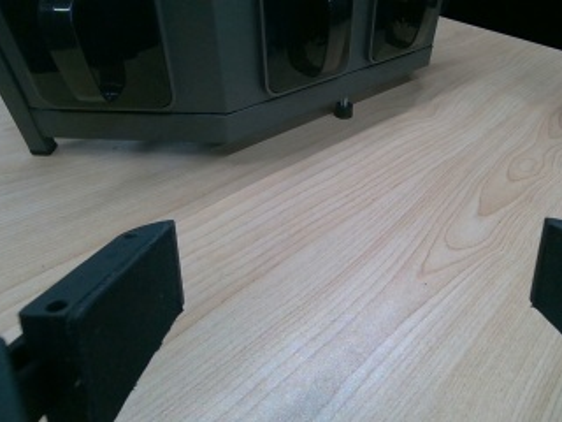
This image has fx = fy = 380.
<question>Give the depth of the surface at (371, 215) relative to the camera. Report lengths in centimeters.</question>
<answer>21.7 centimetres</answer>
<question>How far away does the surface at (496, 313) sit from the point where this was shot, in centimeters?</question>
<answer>16.1 centimetres</answer>
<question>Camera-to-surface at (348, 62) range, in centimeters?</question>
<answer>29.8 centimetres</answer>
